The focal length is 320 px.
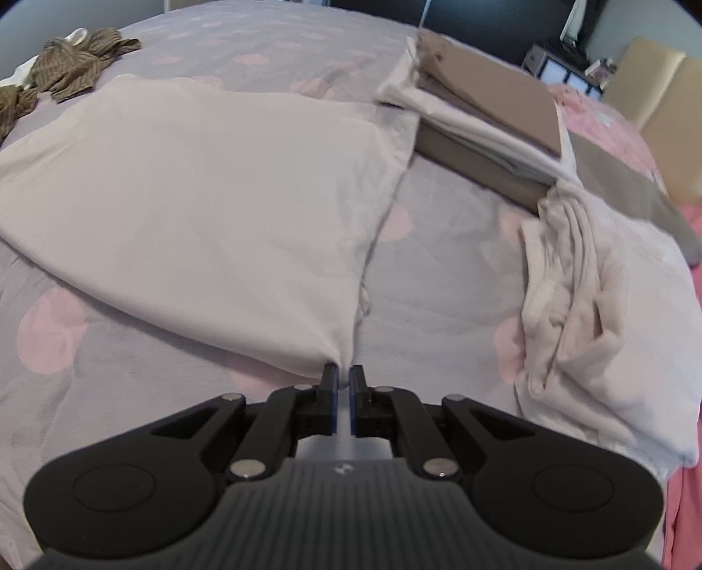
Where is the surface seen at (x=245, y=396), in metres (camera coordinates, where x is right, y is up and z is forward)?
(-0.056, -0.057, 0.175)

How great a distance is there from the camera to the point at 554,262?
0.758 ft

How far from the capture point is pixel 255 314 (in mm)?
181

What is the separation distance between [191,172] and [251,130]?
9.0 centimetres

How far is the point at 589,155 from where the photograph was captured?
377mm

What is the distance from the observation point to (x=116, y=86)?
1.100 ft

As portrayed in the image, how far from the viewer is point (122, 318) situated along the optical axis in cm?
18.4

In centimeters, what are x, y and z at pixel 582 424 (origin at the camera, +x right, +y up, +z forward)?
(16.3, -8.9, 16.9)

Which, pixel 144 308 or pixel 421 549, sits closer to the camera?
pixel 421 549

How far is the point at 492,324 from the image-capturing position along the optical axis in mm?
235

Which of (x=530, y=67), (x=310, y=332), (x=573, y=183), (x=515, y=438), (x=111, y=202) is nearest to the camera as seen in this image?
(x=515, y=438)

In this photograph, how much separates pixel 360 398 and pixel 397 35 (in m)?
1.14

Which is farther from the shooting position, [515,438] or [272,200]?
[272,200]

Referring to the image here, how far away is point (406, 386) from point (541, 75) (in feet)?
5.45

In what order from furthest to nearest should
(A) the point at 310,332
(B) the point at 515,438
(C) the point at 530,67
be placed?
(C) the point at 530,67, (A) the point at 310,332, (B) the point at 515,438

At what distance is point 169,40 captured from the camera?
1.758 feet

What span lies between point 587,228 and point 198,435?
288mm

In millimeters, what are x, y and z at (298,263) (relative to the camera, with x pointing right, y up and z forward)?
(-30, 20, 210)

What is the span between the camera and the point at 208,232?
221mm

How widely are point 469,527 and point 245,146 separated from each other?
1.081 feet

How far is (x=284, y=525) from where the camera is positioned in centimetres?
4.1

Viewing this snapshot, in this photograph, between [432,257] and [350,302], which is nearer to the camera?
[350,302]

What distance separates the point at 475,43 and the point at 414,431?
2.44m
